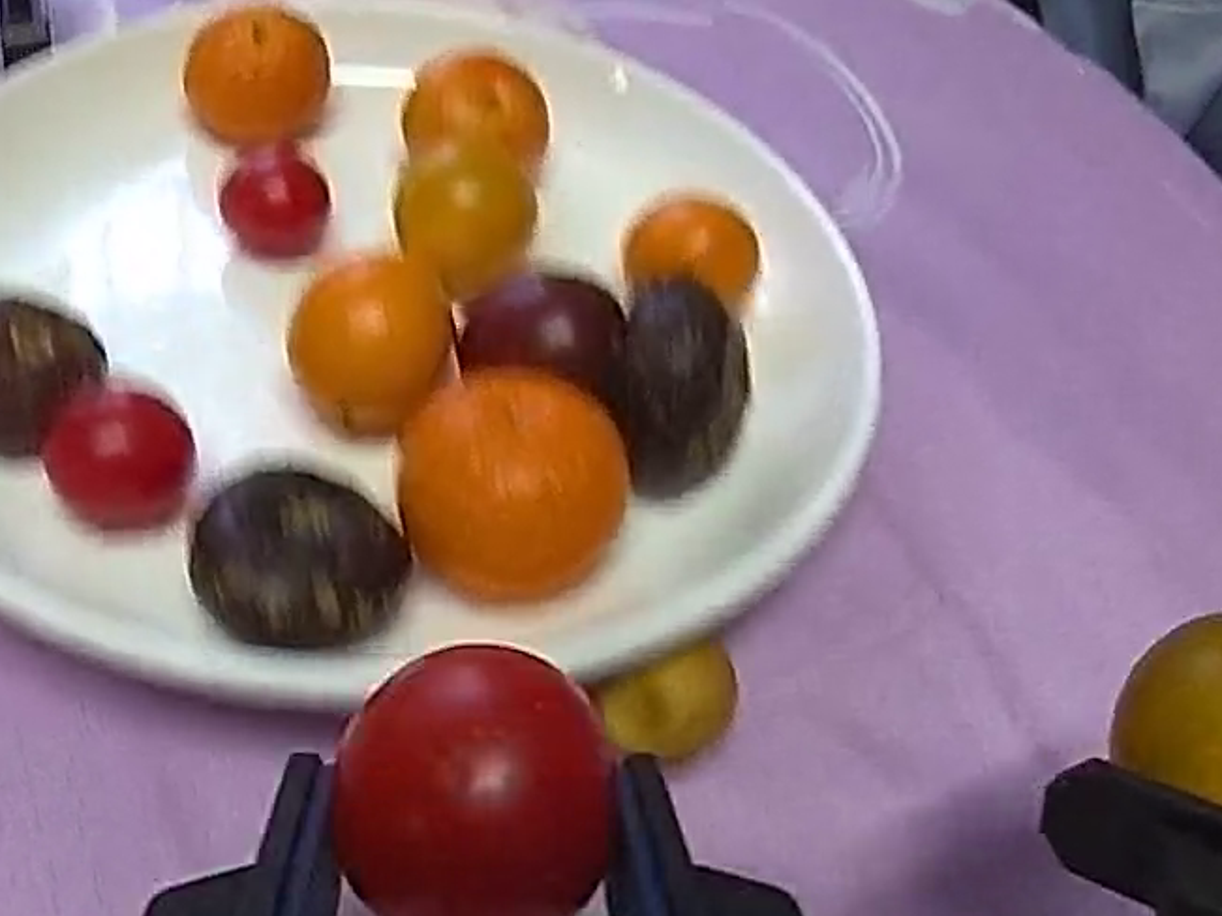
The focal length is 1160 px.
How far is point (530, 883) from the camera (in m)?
0.109
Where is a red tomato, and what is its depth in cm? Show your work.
Pixel: (470, 798)
Endpoints: (333, 801), (614, 801)
Size in pixels = 614 - 333 = 281 px
Physical size ≈ 2.8 cm
Distance from the camera = focal length · physical size / size in pixels = 1160 · 2.8 / 281 = 11.6 cm
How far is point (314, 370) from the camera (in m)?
0.246
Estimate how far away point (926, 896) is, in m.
0.208
